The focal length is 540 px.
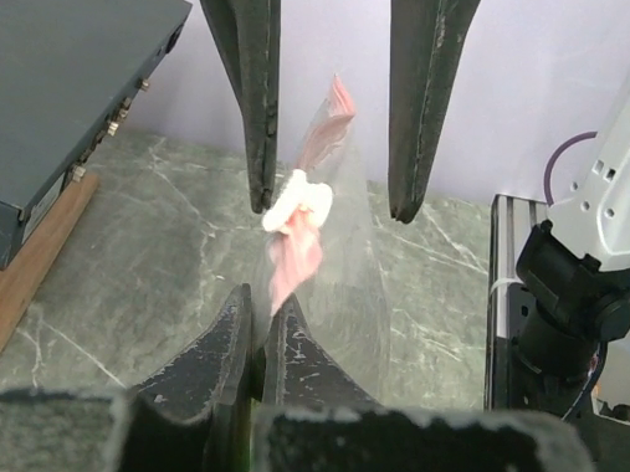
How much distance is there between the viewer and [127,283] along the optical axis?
551 mm

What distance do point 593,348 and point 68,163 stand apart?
16.72 inches

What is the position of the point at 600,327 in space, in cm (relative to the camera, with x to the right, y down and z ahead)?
(21.3, 6.8, 40.7)

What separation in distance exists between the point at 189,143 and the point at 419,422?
804 mm

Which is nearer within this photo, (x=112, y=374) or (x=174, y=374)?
(x=174, y=374)

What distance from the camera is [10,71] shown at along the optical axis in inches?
12.56

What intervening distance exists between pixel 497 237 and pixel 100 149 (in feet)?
1.83

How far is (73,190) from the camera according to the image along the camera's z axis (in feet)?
2.17

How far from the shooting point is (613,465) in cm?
43.1

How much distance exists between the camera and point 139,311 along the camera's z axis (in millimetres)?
524

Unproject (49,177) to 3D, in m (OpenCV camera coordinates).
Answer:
(-0.134, -0.030, 0.264)

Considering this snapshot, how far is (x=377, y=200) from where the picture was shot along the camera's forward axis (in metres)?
0.72

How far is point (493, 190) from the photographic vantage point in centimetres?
74.7

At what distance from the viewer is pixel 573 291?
1.333ft

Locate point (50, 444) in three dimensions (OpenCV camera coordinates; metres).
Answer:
(-0.016, 0.013, 0.032)

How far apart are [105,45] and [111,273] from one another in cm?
24.9

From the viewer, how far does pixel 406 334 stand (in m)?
0.53

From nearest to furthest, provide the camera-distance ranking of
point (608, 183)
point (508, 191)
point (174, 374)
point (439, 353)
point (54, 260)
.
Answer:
1. point (174, 374)
2. point (608, 183)
3. point (439, 353)
4. point (54, 260)
5. point (508, 191)

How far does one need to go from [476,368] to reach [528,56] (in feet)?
1.22

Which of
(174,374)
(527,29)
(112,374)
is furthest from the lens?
(527,29)

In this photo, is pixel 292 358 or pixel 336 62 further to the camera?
pixel 336 62

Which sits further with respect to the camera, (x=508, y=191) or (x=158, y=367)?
(x=508, y=191)
